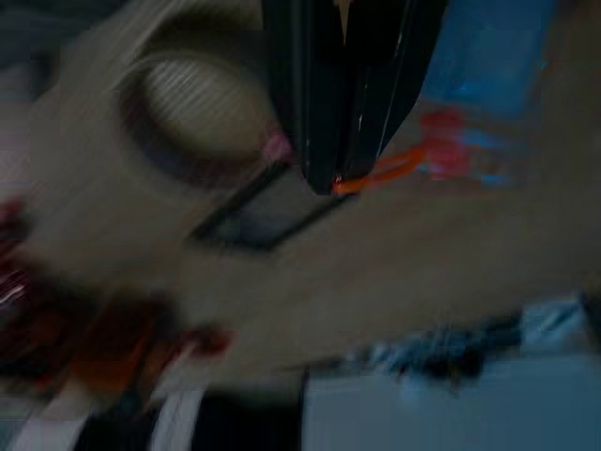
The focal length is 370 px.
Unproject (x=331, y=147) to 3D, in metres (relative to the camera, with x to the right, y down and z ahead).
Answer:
(0.007, -0.019, 0.083)

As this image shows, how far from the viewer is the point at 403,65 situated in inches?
2.66

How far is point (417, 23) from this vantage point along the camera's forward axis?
64 mm

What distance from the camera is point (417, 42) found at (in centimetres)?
6.6

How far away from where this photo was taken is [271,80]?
7.2cm

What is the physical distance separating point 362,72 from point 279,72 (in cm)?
1.5

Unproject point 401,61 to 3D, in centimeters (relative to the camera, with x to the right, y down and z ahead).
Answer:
(1.8, -3.0, 6.7)

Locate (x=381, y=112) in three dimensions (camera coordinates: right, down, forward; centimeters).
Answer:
(1.6, -2.4, 7.5)

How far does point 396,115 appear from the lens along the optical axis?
0.079 m

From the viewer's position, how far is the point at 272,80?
0.072m

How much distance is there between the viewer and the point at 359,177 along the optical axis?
0.102 m

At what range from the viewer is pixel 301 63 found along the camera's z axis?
64mm

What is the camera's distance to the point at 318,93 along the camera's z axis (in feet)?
0.223
